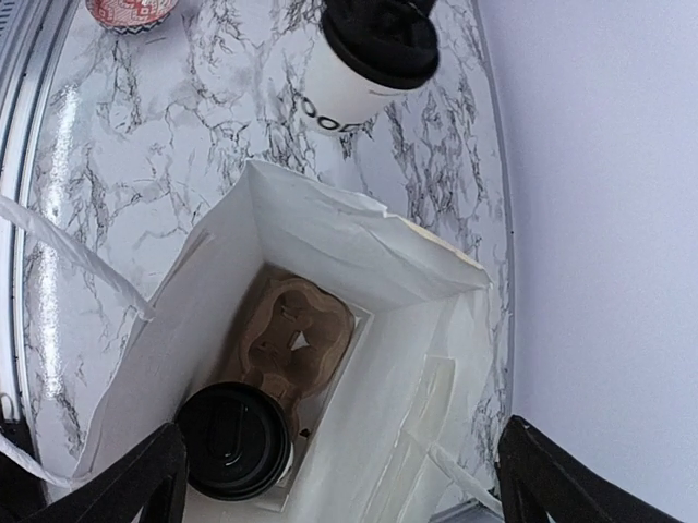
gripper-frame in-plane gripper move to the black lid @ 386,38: right 30 millimetres and up 122 millimetres
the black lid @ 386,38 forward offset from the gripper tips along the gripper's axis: 190 millimetres
